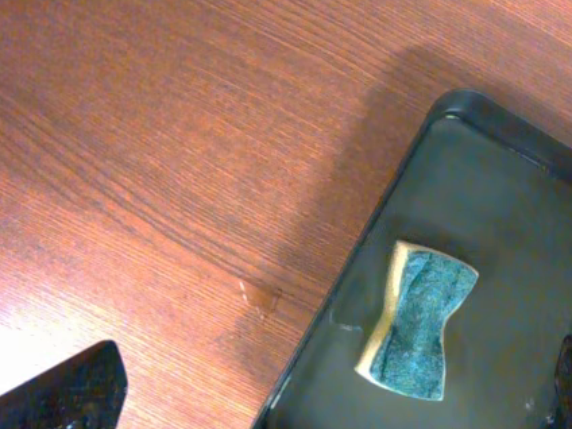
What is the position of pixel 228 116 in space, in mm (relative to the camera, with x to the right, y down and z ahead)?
(-39, -69, 318)

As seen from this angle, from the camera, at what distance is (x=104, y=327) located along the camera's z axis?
310mm

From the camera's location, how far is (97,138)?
0.32 meters

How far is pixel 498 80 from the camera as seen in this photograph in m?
0.31

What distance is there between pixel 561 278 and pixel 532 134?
106 mm

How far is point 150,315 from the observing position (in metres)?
0.31

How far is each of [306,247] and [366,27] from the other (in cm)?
16.8

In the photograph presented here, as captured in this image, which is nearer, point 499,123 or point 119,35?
point 499,123

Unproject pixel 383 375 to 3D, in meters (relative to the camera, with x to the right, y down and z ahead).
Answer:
(0.061, 0.100, 0.268)

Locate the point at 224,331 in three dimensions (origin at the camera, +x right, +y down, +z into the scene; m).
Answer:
(-0.040, 0.079, 0.305)

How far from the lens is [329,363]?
29.4cm

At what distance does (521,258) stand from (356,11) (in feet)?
0.71

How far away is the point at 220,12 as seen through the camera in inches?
12.79

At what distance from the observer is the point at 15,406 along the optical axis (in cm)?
7.2

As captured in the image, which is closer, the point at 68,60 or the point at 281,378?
the point at 281,378

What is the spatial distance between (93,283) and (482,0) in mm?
347

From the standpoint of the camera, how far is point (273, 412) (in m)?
0.29

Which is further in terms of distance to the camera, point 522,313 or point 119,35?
point 119,35

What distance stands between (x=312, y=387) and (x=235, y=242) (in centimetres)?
11.1

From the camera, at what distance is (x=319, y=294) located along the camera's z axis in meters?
0.30

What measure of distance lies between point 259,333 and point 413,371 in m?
0.10
